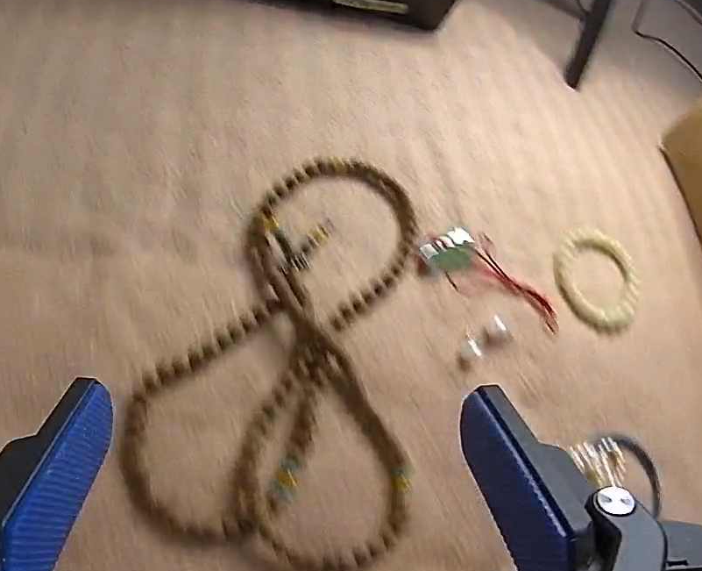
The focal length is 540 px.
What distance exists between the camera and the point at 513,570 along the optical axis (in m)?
0.20

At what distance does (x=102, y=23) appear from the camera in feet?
0.83

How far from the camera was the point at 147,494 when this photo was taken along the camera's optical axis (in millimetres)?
173

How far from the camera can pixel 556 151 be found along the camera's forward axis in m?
0.32

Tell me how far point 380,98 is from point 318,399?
0.560 ft

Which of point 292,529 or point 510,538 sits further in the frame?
point 292,529

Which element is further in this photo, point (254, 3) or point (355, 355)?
point (254, 3)

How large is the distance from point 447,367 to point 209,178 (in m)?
0.14

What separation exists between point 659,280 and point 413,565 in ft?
0.75

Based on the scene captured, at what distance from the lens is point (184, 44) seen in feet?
0.86

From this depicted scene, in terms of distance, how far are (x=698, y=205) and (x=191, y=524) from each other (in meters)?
0.37

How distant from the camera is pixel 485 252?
265mm

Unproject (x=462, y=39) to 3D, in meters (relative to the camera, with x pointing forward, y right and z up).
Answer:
(0.341, 0.081, 0.167)

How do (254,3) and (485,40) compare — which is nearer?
(254,3)

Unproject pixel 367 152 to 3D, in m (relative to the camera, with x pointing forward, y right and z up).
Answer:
(0.268, 0.009, 0.067)

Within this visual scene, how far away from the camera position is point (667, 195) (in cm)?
34.4

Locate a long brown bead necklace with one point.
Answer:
[280,378]

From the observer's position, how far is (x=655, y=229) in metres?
0.32
